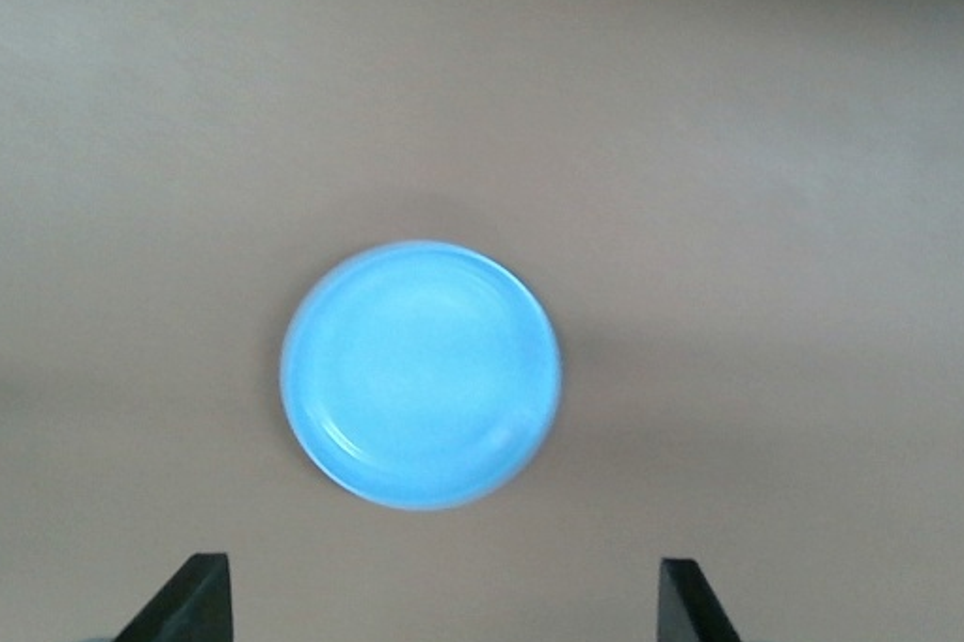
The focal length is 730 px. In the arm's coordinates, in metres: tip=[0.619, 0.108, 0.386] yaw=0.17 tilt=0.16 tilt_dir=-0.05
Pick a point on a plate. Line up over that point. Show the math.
Plate: at (422, 364)
Going straight down, the gripper lands at: (400, 316)
Gap right in the picture ≈ 0.016 m
Gap up in the picture ≈ -0.037 m
Picture right, in the arm's axes = (cos(yaw), sin(yaw)) = (cos(0.17), sin(0.17)) = (0.986, 0.169)
Picture up, in the arm's axes = (-sin(yaw), cos(yaw)) = (-0.169, 0.986)
Move = gap right * picture right + gap up * picture up = 0.016 * (0.986, 0.169) + (-0.037) * (-0.169, 0.986) = (0.022, -0.034) m
Goal = tip + move = (0.619, 0.108) + (0.022, -0.034) = (0.641, 0.074) m
Length of the move = sqrt(0.022^2 + (-0.034)^2) = 0.040 m
Lined up to begin with (within 0.02 m)? 0.040 >= 0.02, so no
